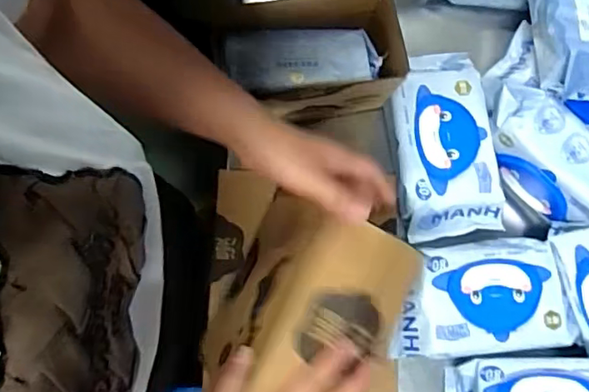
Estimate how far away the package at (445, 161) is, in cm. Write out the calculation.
Opposite edges: (429, 55), (458, 237)
Actual size: about 21.7 cm
Apparent size = sqrt((458 - 429)^2 + (237 - 55)^2) = 184 px
Focal length: about 550 px
Depth = focal length * actual size / apparent size = 550 * 21.7 / 184 = 64.9 cm
